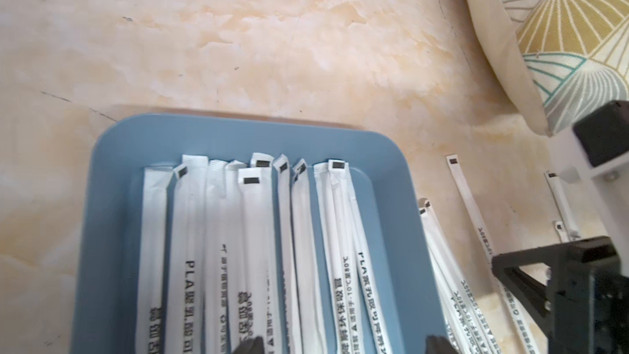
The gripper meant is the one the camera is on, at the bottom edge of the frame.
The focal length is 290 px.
**What is the remaining forward travel for the fingers to reach the patterned pillow near x=626, y=4, in centimetres?**
Approx. 22.2 centimeters.

**To center the gripper on the shallow slate-blue plastic storage box near x=148, y=139, go left or right?**
Left.

**How far apart sideways are the gripper tips and the patterned pillow near x=626, y=4, and in what direction, in centimetres?**
Right by 24.1 centimeters.

